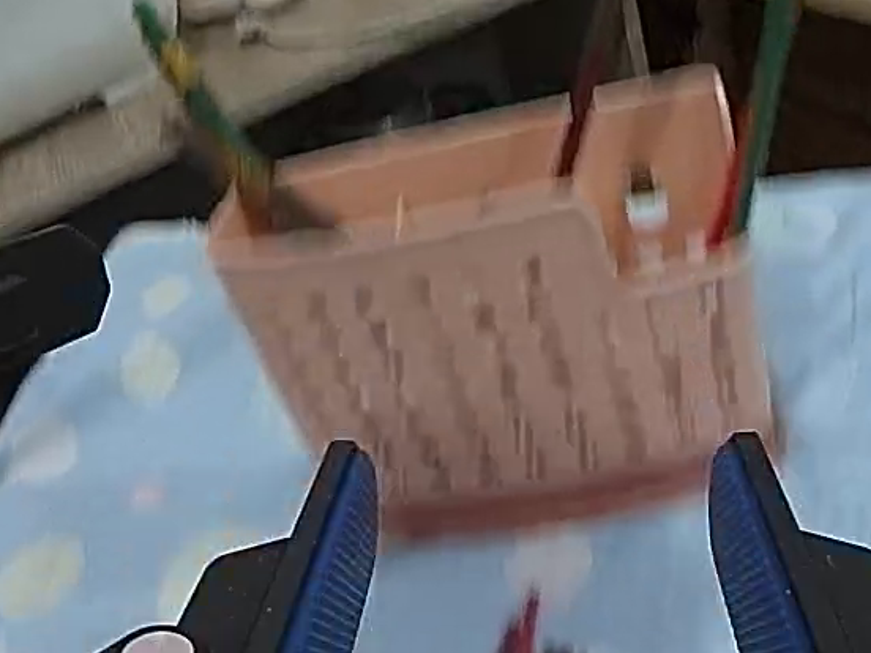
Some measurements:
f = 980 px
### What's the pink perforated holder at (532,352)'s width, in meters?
0.177m

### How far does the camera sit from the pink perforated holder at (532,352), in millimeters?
333mm

